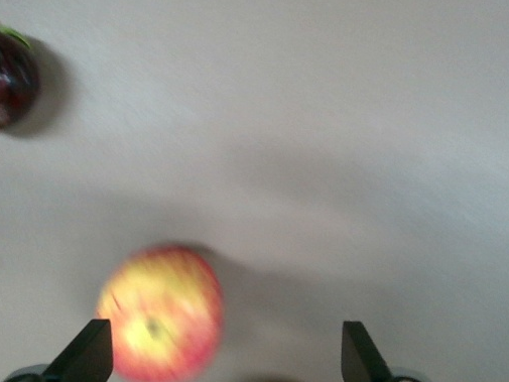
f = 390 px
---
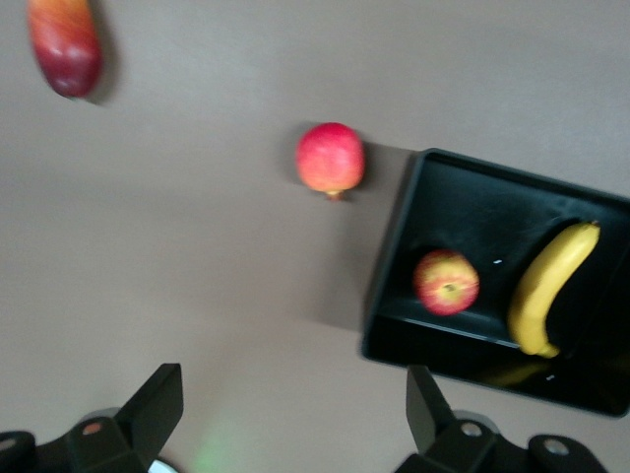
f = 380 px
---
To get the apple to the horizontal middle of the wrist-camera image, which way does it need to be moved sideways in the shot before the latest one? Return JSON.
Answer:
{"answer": "right"}
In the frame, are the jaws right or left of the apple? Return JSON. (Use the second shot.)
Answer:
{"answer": "left"}
